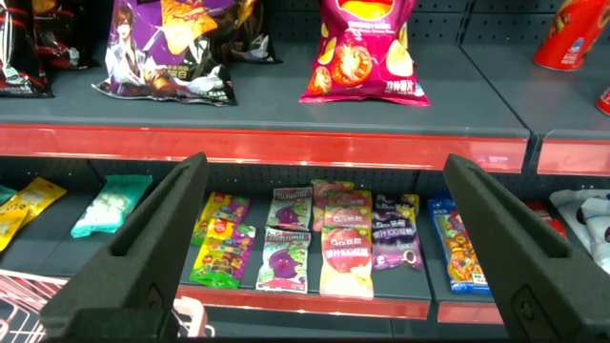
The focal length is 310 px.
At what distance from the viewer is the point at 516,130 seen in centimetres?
37.4

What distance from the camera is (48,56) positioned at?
0.499 m

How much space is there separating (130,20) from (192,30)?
8.6cm

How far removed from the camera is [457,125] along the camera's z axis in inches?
14.92

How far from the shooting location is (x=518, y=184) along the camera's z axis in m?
0.812

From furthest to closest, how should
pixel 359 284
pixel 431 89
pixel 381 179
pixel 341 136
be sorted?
pixel 381 179, pixel 359 284, pixel 431 89, pixel 341 136

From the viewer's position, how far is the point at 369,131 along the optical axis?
372mm

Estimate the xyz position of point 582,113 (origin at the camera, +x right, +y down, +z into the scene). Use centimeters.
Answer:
(35.4, -8.0, 39.9)

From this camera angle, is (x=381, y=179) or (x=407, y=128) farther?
(x=381, y=179)

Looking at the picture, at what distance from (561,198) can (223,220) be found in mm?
866

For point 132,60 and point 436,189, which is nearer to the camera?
point 132,60

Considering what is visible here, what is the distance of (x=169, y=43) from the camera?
383mm

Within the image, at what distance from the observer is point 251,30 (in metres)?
0.484

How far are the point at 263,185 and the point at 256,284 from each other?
11.36 inches

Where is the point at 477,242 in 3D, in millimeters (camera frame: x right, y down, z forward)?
(57, 22, 105)

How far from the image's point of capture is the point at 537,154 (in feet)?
1.215

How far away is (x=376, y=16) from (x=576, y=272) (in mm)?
381

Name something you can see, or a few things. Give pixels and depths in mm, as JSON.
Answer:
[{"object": "pink chip bag", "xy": [361, 52], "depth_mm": 384}]
